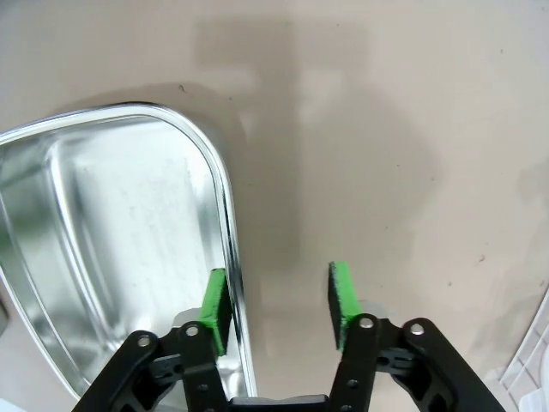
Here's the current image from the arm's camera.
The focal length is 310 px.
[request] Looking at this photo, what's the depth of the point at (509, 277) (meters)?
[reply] 0.170 meters or so.
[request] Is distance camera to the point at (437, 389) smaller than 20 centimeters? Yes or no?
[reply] Yes.
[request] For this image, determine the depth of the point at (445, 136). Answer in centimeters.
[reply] 13.7 centimeters from the camera.
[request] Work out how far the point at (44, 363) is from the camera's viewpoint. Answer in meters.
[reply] That's 0.226 meters.
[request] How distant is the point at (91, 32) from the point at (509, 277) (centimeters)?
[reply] I get 29.3 centimeters.
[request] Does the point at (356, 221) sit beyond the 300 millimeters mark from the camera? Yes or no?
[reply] No.
